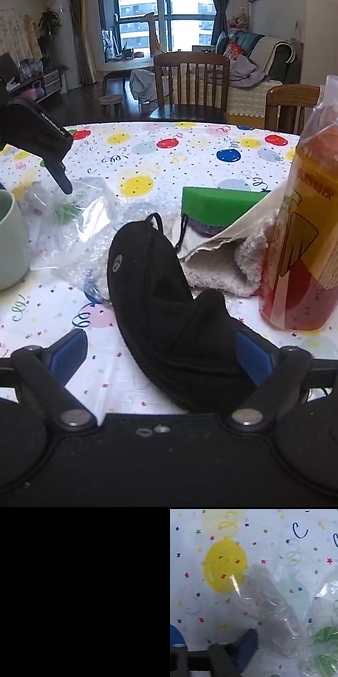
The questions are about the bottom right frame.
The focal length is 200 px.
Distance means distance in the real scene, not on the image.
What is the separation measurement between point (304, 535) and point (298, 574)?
3.8cm

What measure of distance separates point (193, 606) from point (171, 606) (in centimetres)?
2.1

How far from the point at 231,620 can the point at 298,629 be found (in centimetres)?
5.7

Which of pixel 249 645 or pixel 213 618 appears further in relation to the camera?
pixel 213 618

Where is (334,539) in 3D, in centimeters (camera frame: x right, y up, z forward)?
(7.5, 5.1, 17.6)

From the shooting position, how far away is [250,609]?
16.8 centimetres

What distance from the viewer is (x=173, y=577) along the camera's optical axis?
0.168 m

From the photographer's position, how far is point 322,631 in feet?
0.551

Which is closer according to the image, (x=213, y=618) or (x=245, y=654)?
(x=245, y=654)

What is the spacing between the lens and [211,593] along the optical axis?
0.168 metres

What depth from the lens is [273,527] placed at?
0.176 meters

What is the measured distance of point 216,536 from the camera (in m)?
0.173

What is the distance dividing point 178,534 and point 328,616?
0.154 m

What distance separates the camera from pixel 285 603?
0.169m

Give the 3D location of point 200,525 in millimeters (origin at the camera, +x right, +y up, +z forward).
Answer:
(-50, 60, 173)

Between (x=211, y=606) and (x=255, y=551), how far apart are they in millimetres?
59

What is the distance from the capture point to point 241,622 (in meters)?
0.167

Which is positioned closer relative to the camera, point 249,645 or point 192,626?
point 249,645

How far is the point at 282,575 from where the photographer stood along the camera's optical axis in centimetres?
17.2

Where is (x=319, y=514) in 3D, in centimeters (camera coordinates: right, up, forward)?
(6.1, 7.6, 17.8)

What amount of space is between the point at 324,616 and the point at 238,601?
0.075 metres
